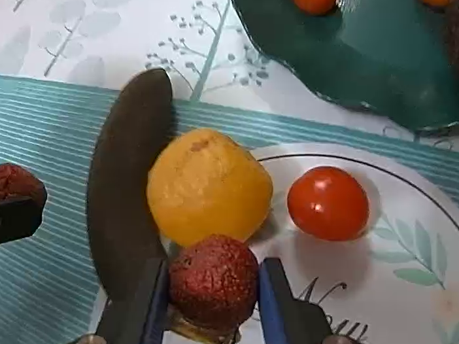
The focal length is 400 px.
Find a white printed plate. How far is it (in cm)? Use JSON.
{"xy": [425, 304], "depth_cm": 15.5}
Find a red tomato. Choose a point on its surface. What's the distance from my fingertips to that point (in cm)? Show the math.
Where the fingertips would meet: pixel (215, 274), depth: about 12.9 cm
Red tomato: pixel (327, 203), depth: about 16.3 cm
Ahead = object depth - fingertip depth = 16.3 - 12.9 = 3.4 cm
Right of the fingertips: about 4.8 cm
Down from the fingertips: about -2.0 cm
Straight-line distance = sqrt(ahead^2 + right^2 + down^2) = sqrt(3.4^2 + 4.8^2 + (-2.0)^2) = 6.2 cm
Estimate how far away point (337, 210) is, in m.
0.162
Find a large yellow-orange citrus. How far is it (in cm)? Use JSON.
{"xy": [209, 195], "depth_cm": 15.3}
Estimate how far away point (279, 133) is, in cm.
21.1
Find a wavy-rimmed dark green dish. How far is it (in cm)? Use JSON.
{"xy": [381, 80], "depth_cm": 20.1}
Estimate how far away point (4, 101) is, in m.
0.281
